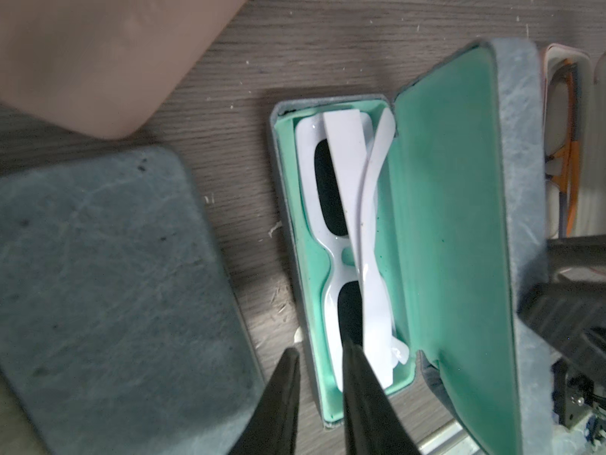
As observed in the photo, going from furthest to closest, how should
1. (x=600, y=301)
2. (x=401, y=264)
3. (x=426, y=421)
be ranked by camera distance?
(x=426, y=421) > (x=401, y=264) > (x=600, y=301)

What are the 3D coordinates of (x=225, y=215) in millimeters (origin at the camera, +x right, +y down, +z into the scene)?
(-37, -6, 124)

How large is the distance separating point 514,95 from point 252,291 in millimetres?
129

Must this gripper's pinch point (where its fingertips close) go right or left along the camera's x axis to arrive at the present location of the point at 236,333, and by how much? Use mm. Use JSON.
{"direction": "left", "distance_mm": 30}

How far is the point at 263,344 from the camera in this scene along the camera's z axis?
0.139 metres

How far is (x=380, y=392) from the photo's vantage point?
0.231 ft

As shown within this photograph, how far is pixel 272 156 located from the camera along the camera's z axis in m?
0.121

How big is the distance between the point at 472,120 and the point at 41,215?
0.134 meters

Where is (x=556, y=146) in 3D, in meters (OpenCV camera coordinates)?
(0.209, -0.063, 0.195)

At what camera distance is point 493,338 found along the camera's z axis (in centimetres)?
8.9

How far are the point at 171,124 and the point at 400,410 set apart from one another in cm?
21.9

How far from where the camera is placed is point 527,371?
0.083 metres

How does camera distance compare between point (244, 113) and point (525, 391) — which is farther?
point (244, 113)

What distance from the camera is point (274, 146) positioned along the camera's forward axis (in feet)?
0.369

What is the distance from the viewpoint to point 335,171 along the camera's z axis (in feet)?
0.356

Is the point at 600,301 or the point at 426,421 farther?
the point at 426,421

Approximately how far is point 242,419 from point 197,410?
1.7 cm

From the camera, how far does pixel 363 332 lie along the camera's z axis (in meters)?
0.122

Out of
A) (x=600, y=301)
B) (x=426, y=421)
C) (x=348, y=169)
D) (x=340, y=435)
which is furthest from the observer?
(x=426, y=421)

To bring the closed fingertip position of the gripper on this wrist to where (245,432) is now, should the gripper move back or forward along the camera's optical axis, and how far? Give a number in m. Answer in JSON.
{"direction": "back", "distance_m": 0.036}

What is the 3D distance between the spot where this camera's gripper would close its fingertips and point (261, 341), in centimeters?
5.1

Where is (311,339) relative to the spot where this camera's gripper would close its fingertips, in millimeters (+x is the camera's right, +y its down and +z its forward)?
(-1, 5, 33)

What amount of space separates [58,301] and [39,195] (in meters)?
0.029

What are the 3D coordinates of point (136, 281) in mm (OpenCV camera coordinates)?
(-53, 16, 85)

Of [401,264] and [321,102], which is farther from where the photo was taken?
[401,264]

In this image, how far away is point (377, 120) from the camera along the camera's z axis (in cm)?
11.4
